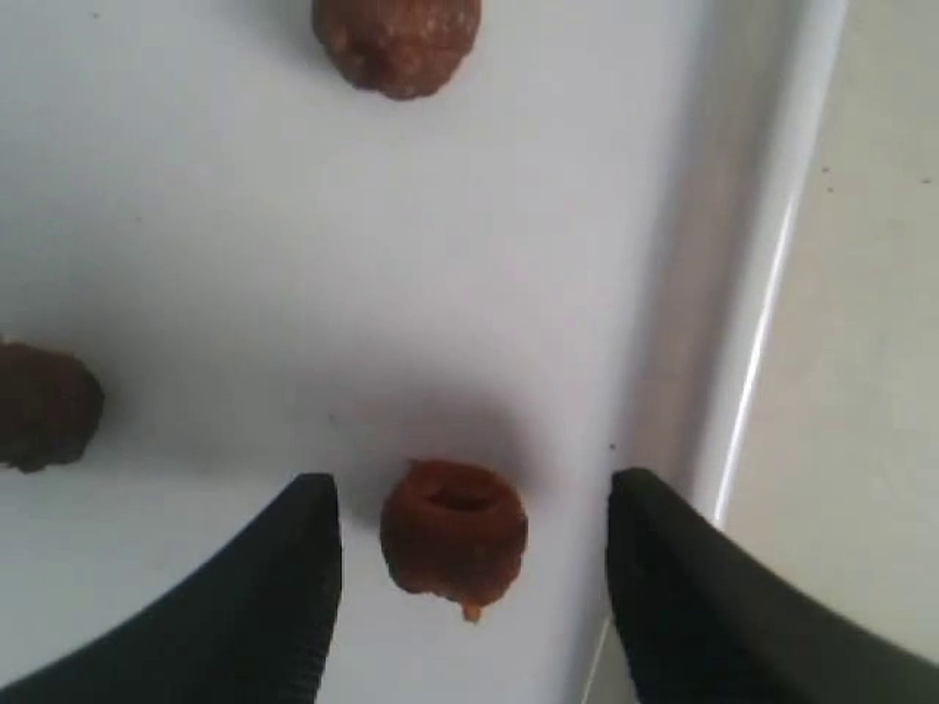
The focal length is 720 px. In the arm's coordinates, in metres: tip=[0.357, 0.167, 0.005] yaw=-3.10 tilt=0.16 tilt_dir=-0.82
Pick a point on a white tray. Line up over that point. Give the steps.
White tray: at (514, 272)
Spot straight below the gripper: (478, 513)
Error right in the picture ≈ 0.005 m
Error up in the picture ≈ 0.039 m
Picture right, in the arm's axes = (cos(yaw), sin(yaw)) = (cos(-3.10), sin(-3.10)) = (-0.999, -0.042)
Picture up, in the arm's axes = (-sin(yaw), cos(yaw)) = (0.042, -0.999)
Move = error right * picture right + error up * picture up = 0.005 * (-0.999, -0.042) + 0.039 * (0.042, -0.999) = (-0.003, -0.039) m
New position = tip + move = (0.357, 0.167) + (-0.003, -0.039) = (0.354, 0.128) m
Distance to move = sqrt((-0.003)^2 + (-0.039)^2) = 0.039 m
Lined up before the move (within 0.02 m)? 0.039 >= 0.02, so no
